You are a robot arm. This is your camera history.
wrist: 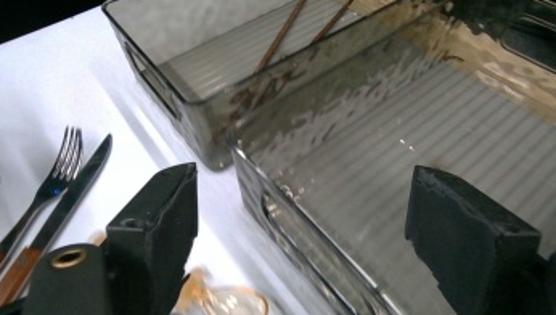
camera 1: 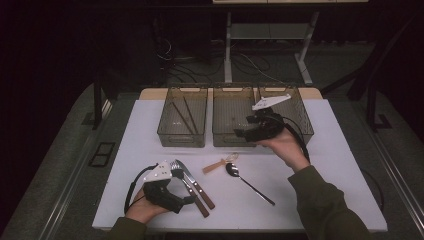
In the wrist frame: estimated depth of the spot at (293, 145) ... 0.257 meters
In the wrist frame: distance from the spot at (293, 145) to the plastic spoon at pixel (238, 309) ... 0.117 meters
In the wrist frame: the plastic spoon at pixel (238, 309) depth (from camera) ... 0.212 meters
